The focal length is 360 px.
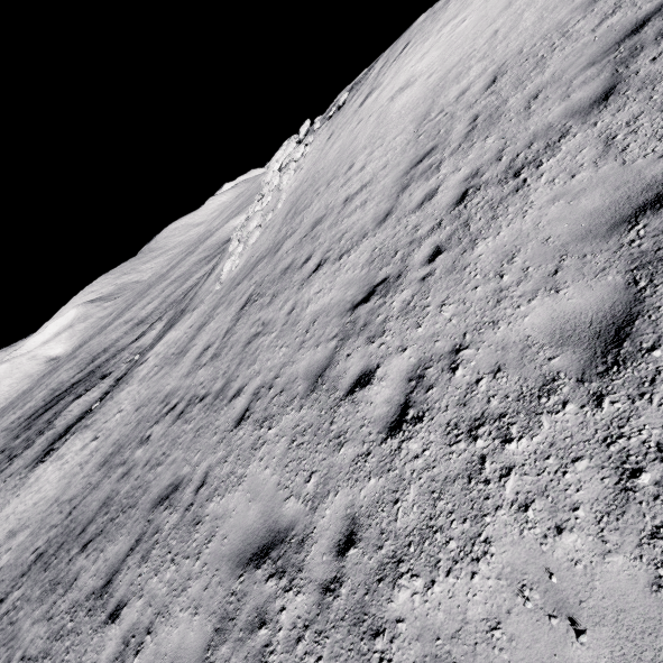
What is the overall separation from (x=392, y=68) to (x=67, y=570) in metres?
19.4

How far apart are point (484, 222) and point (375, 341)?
2.40 m

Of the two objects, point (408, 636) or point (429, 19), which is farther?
point (429, 19)

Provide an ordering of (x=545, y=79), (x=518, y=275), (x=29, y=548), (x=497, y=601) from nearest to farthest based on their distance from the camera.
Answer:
(x=497, y=601)
(x=518, y=275)
(x=545, y=79)
(x=29, y=548)

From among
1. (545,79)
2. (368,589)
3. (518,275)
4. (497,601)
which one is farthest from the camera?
(545,79)

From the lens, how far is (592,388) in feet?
9.37

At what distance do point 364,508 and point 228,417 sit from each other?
4738 millimetres

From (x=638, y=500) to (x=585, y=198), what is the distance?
3.37 metres

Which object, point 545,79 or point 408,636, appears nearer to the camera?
point 408,636

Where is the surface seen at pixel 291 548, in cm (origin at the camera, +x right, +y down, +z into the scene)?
(-46, 251, 426)

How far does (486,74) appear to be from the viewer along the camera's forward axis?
28.1 feet

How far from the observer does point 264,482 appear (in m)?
5.43

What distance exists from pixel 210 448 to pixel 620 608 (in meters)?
6.94

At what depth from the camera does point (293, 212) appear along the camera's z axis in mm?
14581

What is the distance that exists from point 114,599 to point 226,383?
4.51 meters

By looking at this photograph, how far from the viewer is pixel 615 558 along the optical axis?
7.24 ft

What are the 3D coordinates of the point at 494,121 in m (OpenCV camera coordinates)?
(3.24, -4.17, 6.92)

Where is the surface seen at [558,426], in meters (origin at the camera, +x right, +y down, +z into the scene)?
(1.84, 0.77, 2.88)

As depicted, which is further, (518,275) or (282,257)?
(282,257)

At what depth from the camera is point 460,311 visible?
178 inches

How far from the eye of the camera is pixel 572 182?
14.4ft

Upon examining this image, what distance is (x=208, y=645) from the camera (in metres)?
4.31

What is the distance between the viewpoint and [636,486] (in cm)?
232
